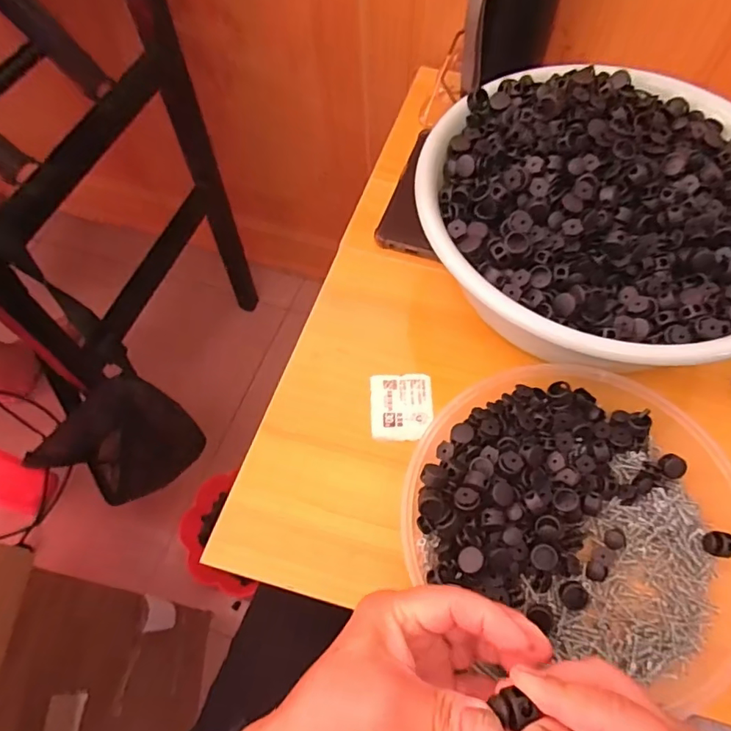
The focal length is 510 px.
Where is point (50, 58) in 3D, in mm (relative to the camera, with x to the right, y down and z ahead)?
(-328, -318, 592)

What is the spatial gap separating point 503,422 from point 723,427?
21.8 centimetres

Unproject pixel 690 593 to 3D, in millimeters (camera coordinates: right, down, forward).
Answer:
(215, 152, 313)

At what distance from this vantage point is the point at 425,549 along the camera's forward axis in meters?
0.327

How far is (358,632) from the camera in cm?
23.3

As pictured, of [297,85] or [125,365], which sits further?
[297,85]

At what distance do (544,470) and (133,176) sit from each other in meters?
1.148

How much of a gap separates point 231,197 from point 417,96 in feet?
1.674

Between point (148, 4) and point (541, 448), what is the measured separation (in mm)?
670

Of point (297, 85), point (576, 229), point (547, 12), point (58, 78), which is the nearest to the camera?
point (576, 229)

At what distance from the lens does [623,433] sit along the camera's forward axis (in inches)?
14.17

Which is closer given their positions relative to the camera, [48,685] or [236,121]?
[48,685]

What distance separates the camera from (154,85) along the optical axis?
69.5cm

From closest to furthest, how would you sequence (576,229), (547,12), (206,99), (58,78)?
(576,229) < (547,12) < (58,78) < (206,99)

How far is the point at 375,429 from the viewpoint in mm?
398

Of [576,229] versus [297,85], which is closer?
[576,229]

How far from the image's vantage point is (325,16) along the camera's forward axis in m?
0.684

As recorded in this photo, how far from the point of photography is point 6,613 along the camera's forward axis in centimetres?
34.6

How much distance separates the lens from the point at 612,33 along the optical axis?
0.566m

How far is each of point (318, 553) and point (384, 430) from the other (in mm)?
104

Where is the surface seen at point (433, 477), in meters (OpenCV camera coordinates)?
(0.046, 0.076, 0.331)

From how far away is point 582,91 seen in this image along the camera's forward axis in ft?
1.288

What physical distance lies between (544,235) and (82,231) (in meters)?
1.111
